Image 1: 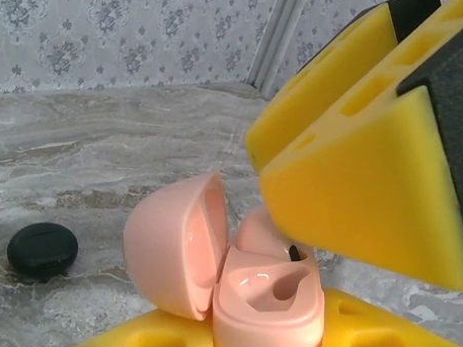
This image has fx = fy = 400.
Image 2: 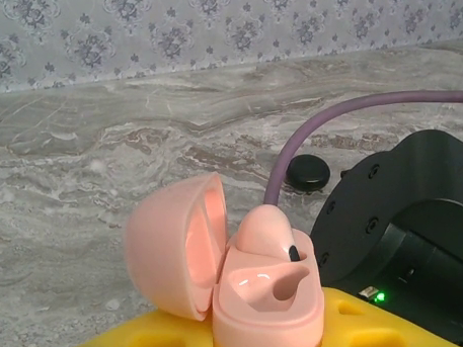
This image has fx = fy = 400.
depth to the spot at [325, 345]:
6.5 cm
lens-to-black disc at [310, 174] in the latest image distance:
43.2 cm
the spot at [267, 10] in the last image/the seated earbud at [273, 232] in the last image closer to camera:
the seated earbud at [273, 232] in the last image
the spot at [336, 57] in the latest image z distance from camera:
67.1 cm
